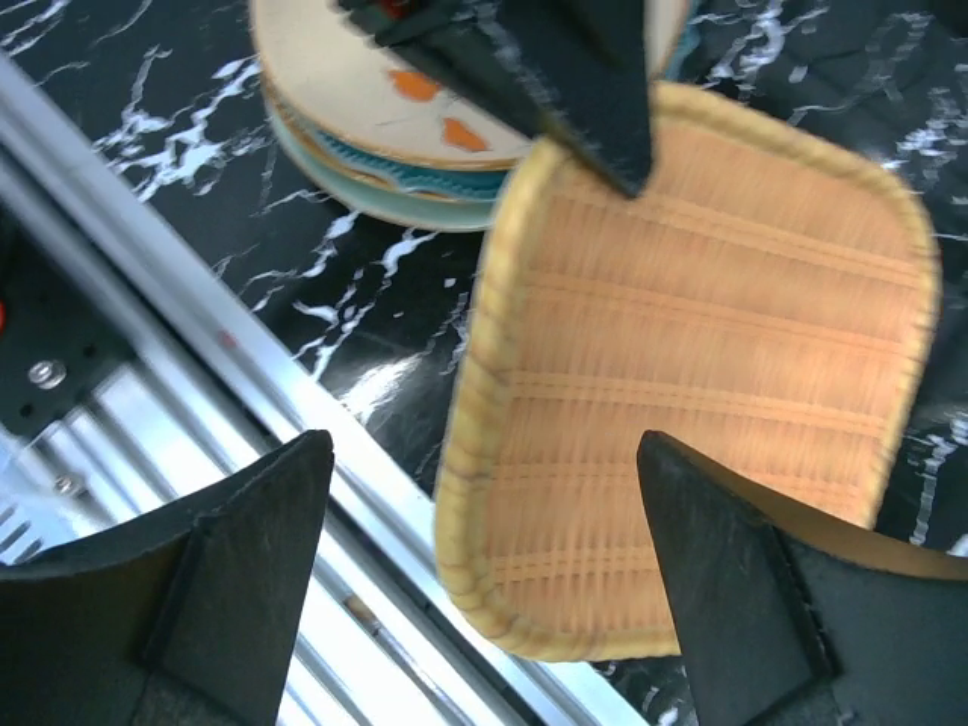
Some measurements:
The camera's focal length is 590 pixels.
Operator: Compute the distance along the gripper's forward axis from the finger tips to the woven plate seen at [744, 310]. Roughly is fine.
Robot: Approx. 0.08 m.
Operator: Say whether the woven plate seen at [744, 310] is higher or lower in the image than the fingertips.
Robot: Higher.
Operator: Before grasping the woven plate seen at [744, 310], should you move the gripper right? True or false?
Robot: true
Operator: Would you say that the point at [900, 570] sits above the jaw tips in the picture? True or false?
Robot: False.
